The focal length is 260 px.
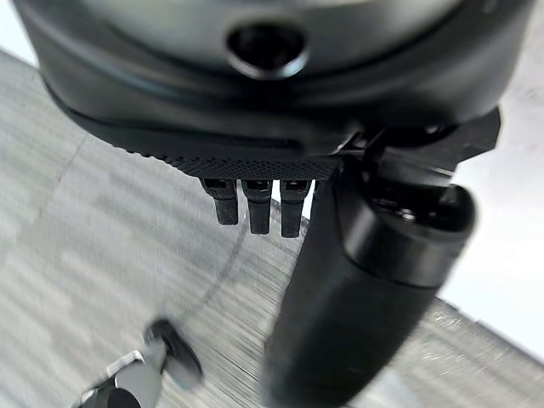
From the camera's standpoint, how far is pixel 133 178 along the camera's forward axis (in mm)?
595

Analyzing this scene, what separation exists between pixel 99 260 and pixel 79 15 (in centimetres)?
70.7

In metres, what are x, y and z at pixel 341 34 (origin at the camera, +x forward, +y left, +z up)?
(0.041, -0.009, 0.028)

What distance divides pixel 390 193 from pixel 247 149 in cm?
3.6

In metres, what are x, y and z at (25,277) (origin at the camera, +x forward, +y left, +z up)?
(0.622, 0.630, -0.153)

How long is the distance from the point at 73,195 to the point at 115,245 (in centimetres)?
15.9

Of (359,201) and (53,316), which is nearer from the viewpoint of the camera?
(359,201)

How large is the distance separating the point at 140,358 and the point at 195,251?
0.264 meters

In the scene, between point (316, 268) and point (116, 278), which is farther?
point (116, 278)

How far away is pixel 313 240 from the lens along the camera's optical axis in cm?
6.8

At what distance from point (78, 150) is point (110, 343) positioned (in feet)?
1.502

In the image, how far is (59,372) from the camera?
0.605 metres

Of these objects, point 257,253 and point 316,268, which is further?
point 257,253

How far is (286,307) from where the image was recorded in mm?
79

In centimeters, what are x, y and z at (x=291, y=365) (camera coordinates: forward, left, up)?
(8.1, -0.2, -4.7)

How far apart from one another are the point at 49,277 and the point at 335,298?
0.804 meters

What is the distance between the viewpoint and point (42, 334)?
2.014ft

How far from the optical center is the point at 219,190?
0.457 ft

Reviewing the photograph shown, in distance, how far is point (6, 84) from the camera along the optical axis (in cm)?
64.3

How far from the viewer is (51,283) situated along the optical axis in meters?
0.614

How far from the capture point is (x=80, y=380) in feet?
1.956
